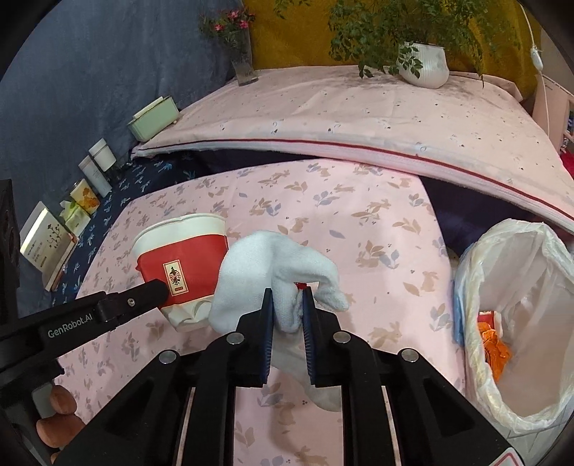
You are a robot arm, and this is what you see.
Give me the range from the camera to the white cloth at pixel (276, 265).
A: 4.9 inches B: 2.5 inches
-> A: 4.9 inches
Could you estimate how far the point at (353, 256) is from the camera?
A: 8.9 inches B: 13.8 inches C: 5.8 inches D: 21.3 inches
-> A: 8.9 inches
whats closer to the camera the point at (210, 247) or the point at (311, 104)
A: the point at (210, 247) B: the point at (311, 104)
-> A: the point at (210, 247)
